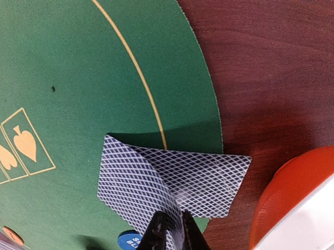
Determine whether the bent card at column 130, row 177 is within 80 millimeters of the end-effector fingertips. Answer in JSON.
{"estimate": true}
